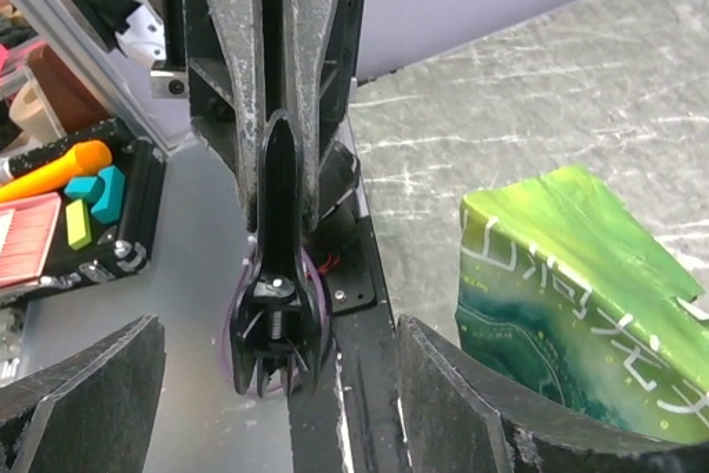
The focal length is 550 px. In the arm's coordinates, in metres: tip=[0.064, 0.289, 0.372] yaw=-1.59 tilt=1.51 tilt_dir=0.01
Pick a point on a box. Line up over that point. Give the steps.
Box: pixel (574, 306)
Going straight down, the gripper lands at: (294, 345)
Gap right in the image ≈ 0.096 m
Gap up in the image ≈ 0.087 m
Image right, in the arm's axes = (cos(yaw), sin(yaw)) = (cos(-1.59), sin(-1.59)) = (-0.019, -1.000)
Image up, in the arm's axes = (-sin(yaw), cos(yaw)) = (1.000, -0.019)
Move = gap right × image right + gap up × image up = 0.096 × (-0.019, -1.000) + 0.087 × (1.000, -0.019) = (0.085, -0.098) m
Target = tip + move = (0.064, 0.289) + (0.085, -0.098) = (0.149, 0.191) m
Distance to move = √(0.085² + (-0.098)²) = 0.130 m
Already lined up (within 0.02 m)? 0.130 ≥ 0.02, so no
